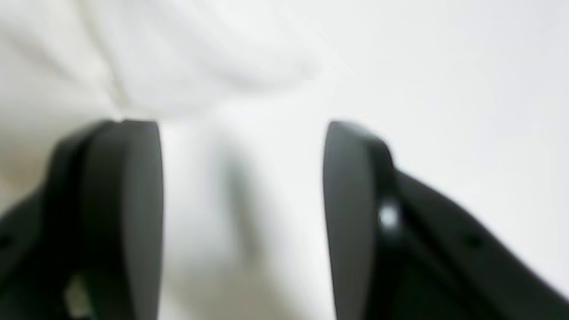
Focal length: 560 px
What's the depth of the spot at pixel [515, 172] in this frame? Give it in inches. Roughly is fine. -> 8
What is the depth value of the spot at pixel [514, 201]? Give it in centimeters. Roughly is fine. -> 20
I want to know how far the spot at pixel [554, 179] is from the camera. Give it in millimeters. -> 206
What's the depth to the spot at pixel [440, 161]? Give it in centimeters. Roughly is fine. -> 20
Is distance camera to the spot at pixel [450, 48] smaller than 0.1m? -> No
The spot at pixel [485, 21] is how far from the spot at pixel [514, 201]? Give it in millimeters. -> 68
